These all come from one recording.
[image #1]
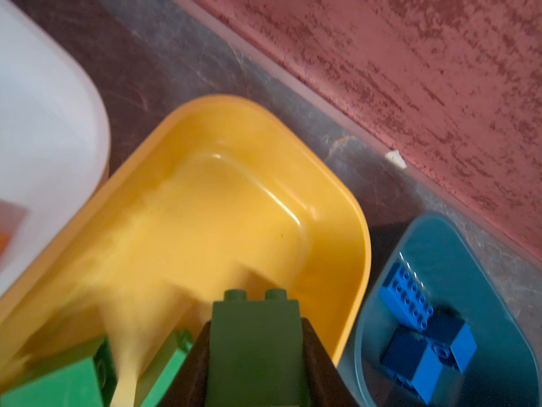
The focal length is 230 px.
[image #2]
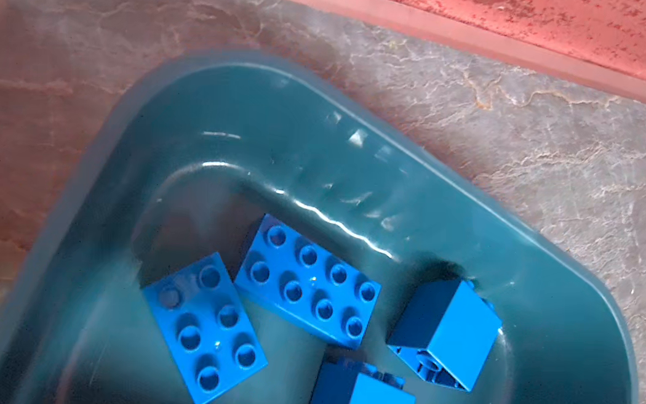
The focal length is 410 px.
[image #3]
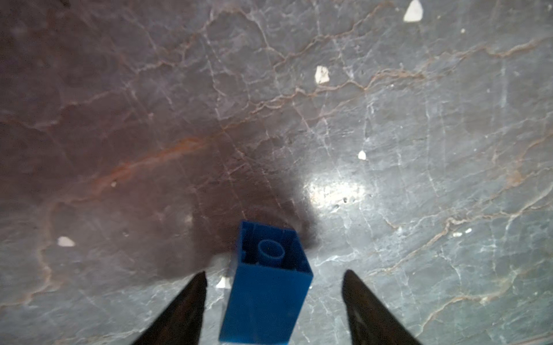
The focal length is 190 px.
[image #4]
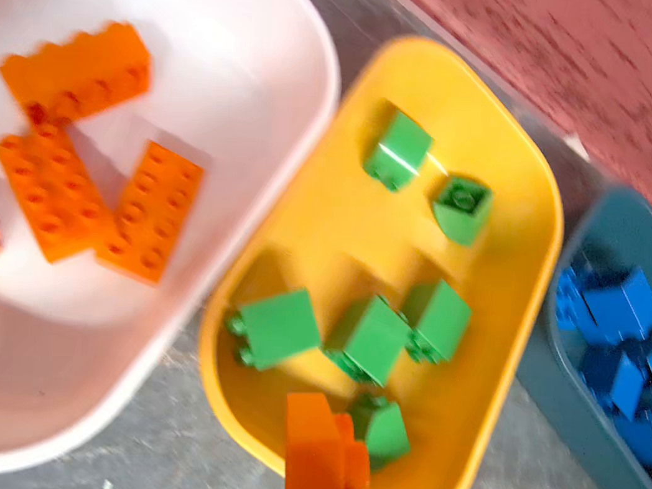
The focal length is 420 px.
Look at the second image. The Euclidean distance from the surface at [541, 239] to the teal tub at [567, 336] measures 65 mm.
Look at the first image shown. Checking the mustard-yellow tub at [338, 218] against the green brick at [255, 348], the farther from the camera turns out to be the mustard-yellow tub.
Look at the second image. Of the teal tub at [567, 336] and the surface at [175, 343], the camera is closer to the surface at [175, 343].
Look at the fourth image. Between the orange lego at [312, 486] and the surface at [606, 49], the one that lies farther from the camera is the surface at [606, 49].
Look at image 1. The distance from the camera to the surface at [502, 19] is 167 mm.
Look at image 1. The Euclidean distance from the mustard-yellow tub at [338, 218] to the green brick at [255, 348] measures 124 mm.
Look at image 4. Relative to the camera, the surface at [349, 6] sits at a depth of 329 mm.
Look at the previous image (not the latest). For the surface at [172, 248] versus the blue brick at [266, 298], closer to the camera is the blue brick at [266, 298].
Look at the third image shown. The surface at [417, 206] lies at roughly 117 mm from the camera.
